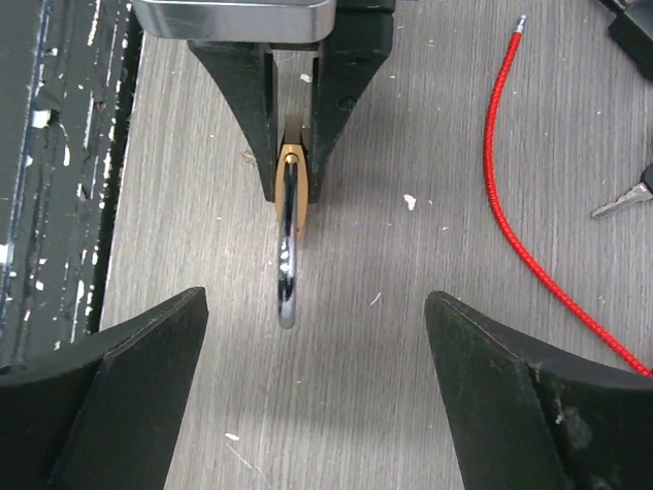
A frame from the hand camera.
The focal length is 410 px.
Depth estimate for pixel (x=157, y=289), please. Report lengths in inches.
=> 10.3 in
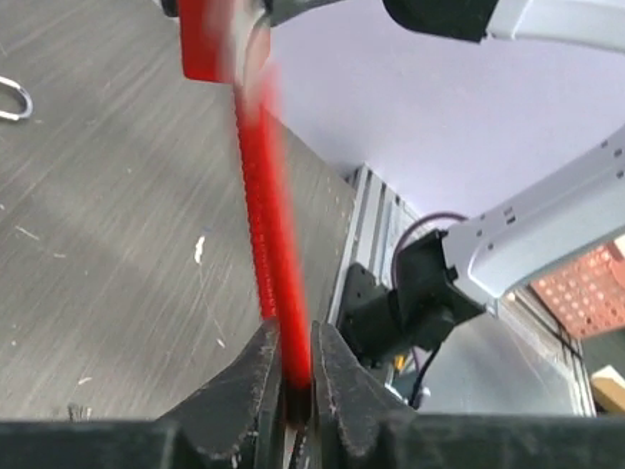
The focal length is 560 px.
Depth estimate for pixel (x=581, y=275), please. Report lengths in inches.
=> 38.9 in
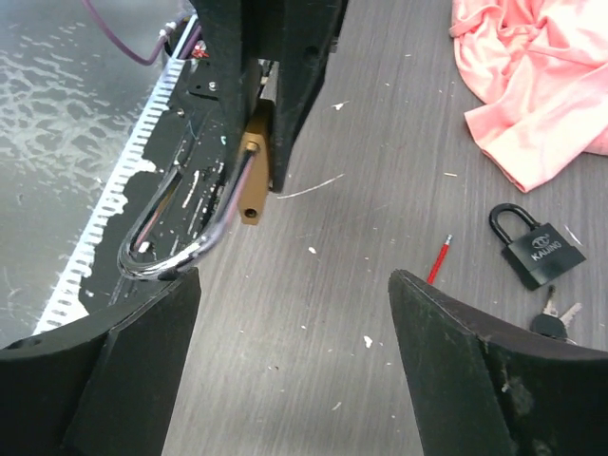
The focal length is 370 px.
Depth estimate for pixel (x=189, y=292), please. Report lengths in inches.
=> 5.5 in
